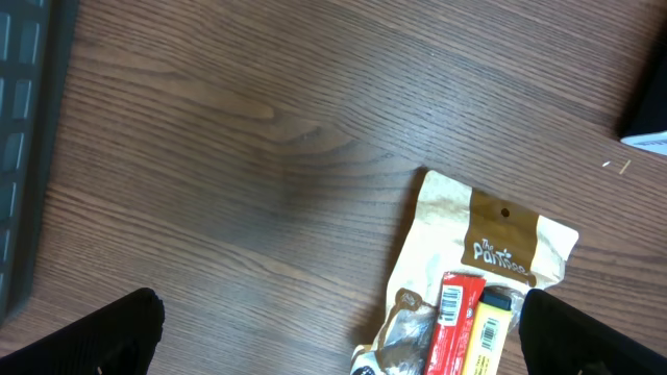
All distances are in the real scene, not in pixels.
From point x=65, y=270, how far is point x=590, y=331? 37.9 centimetres
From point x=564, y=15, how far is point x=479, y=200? 15.5 centimetres
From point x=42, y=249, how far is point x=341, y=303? 27.1 centimetres
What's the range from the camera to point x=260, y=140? 27.6 centimetres
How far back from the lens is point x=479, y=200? 27.5 centimetres
